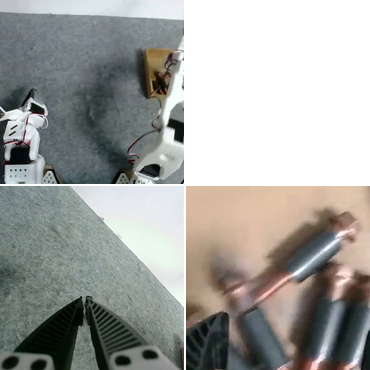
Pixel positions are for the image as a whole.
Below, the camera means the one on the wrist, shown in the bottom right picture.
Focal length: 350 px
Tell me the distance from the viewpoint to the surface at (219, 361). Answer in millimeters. about 118 mm
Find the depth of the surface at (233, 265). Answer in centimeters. about 21.1 cm
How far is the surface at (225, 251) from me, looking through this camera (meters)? about 0.211 m
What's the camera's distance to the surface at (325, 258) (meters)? about 0.203 m
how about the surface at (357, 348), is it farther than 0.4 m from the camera no
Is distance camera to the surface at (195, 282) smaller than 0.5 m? yes
